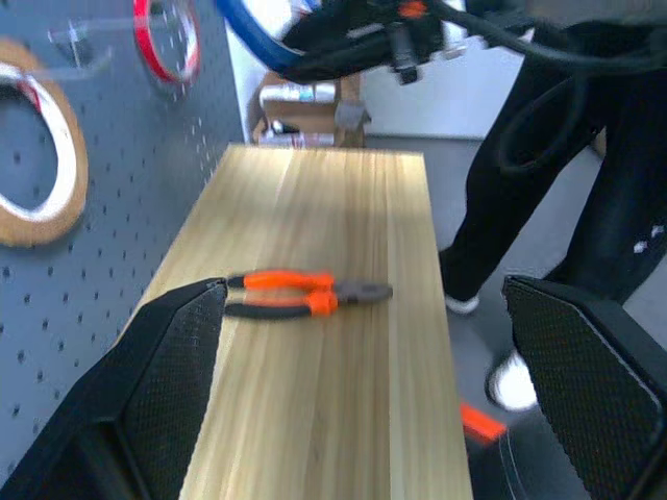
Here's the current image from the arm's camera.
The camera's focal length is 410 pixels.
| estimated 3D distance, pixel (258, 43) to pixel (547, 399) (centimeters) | 24.6 |
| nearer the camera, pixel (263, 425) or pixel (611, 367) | pixel (611, 367) |
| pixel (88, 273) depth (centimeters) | 29.3 |
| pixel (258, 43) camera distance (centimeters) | 25.0 |
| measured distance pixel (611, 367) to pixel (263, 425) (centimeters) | 26.7 |
